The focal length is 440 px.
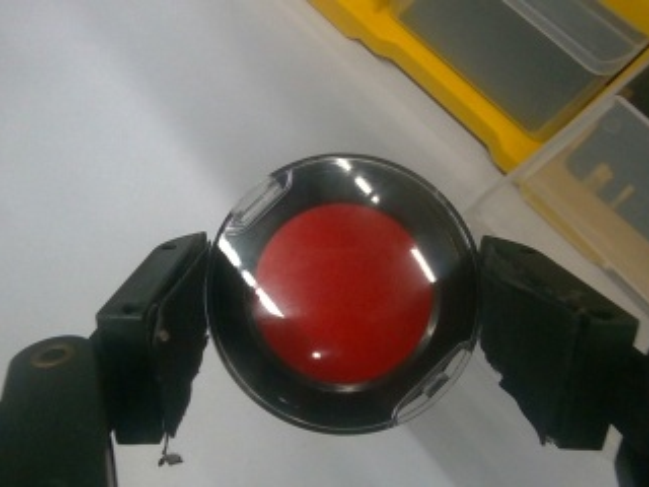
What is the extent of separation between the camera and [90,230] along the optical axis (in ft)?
0.802

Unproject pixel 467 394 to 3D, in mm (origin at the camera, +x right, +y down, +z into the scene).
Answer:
(72, 76, 227)

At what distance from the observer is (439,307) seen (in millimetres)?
83

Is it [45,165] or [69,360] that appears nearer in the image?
[69,360]

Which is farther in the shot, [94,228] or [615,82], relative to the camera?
[94,228]

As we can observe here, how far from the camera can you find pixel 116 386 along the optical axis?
2.61 inches

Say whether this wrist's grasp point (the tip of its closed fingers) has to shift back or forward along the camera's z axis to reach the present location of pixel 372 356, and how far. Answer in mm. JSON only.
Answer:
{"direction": "back", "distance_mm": 30}

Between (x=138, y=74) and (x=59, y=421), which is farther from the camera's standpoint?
(x=138, y=74)

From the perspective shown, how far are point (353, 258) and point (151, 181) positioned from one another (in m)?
0.204

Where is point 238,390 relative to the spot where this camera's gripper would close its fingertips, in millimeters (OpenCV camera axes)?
(-46, 69, 112)

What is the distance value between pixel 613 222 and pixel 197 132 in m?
0.228

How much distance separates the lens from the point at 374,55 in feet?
0.910

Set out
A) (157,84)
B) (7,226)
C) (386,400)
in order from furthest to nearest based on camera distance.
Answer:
1. (157,84)
2. (7,226)
3. (386,400)

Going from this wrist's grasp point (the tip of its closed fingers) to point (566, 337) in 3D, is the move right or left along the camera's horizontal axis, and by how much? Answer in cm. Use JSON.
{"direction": "right", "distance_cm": 3.5}

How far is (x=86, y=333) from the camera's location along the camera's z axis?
0.229 m

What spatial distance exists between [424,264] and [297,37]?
24.1 centimetres

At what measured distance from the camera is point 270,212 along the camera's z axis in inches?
3.32

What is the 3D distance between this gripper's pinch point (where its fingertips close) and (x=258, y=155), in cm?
16.2

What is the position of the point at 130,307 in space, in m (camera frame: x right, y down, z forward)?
(-0.030, 0.010, 0.067)

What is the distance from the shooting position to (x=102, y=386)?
60mm

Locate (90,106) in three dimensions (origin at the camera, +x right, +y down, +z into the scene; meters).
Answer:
(-0.146, -0.085, 0.265)

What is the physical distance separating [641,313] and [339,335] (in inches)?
8.86

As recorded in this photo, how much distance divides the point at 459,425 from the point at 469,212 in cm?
11.3

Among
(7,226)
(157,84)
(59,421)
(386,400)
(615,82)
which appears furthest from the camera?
(157,84)

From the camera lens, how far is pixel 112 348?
0.065 m

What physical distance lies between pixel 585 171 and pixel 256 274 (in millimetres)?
198

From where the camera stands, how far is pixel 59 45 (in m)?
0.276
